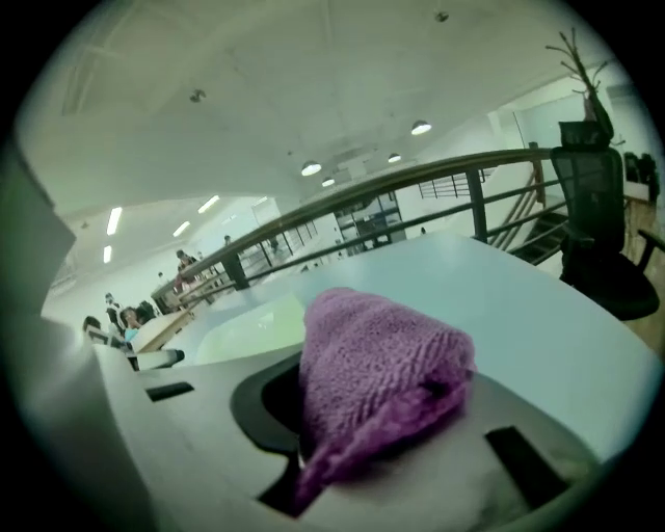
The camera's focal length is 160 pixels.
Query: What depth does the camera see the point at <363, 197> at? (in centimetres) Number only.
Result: 67.9
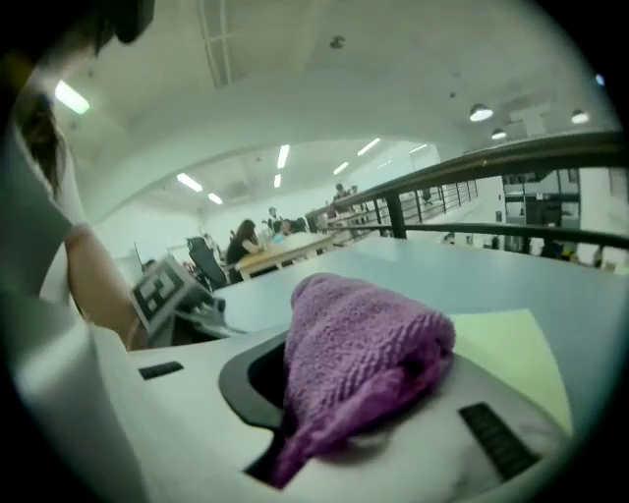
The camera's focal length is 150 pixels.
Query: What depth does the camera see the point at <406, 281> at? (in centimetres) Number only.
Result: 31.0
